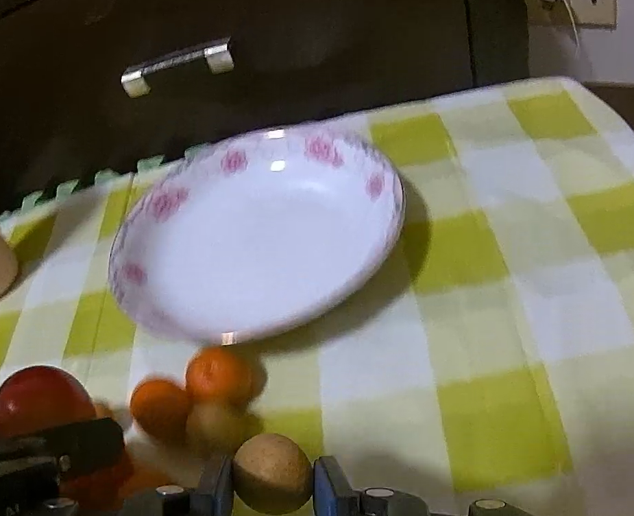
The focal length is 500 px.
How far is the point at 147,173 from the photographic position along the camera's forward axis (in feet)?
1.374

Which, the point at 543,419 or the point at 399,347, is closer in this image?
the point at 543,419

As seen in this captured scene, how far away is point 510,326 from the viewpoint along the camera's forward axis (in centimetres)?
24.5

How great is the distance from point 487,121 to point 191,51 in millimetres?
225

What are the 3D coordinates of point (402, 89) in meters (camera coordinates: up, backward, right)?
(0.136, -0.393, 0.070)

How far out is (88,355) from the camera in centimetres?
29.2

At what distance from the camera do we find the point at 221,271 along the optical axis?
0.309m

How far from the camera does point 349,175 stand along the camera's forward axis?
1.077 feet

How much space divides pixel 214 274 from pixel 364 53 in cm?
20.7

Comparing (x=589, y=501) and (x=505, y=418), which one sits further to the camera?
(x=505, y=418)

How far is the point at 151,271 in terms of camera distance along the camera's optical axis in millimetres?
310

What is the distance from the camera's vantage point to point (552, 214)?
0.288 meters

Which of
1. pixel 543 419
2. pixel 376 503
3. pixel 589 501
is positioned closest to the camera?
pixel 376 503

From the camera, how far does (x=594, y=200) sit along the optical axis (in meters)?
0.287

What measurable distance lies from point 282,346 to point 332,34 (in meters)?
0.239

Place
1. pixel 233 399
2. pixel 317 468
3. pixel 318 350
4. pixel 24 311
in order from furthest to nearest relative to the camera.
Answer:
1. pixel 24 311
2. pixel 318 350
3. pixel 233 399
4. pixel 317 468

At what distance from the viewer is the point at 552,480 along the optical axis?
0.186 metres

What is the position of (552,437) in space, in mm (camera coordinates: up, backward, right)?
(-74, -200, 107)

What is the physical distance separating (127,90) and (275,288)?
0.701 ft

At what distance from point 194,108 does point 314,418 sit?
0.925 feet

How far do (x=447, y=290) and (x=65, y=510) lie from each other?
227 millimetres

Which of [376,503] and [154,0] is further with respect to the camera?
[154,0]

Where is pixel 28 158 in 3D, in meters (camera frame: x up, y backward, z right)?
(0.106, -0.428, -0.270)
